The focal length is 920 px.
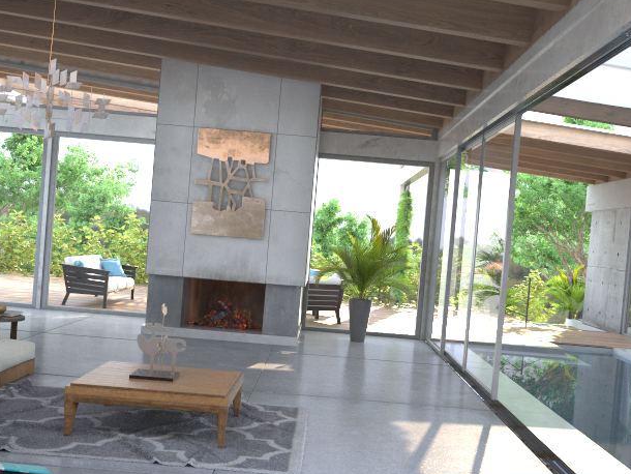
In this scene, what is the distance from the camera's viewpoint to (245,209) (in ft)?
38.3

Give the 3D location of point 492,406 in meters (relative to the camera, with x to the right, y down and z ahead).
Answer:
(1.62, 1.54, 8.31)

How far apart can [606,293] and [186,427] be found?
46.3 ft

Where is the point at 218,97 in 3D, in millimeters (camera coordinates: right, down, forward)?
(-1226, -1761, 11719)

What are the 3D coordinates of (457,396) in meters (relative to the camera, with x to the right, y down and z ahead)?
(1.36, 1.53, 8.72)

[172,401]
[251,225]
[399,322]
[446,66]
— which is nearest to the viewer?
[172,401]

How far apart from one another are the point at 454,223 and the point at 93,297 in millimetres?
5628

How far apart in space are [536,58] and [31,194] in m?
8.91

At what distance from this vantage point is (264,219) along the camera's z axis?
11.7 meters

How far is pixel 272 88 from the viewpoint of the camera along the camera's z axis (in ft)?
38.4

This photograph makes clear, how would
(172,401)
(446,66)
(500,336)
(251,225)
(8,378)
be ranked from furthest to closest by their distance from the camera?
(251,225) → (446,66) → (500,336) → (8,378) → (172,401)

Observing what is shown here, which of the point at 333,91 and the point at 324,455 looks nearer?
the point at 324,455

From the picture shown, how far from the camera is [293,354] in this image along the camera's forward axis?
10884 millimetres

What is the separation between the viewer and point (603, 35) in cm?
555

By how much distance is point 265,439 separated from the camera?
622 cm

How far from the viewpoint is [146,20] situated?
9.94m

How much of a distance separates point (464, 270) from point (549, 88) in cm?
410

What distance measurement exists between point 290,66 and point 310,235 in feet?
9.01

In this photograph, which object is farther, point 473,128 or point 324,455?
point 473,128

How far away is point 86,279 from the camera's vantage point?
13.9 m

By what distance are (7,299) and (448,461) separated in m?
9.63

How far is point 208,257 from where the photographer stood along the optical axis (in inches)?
462
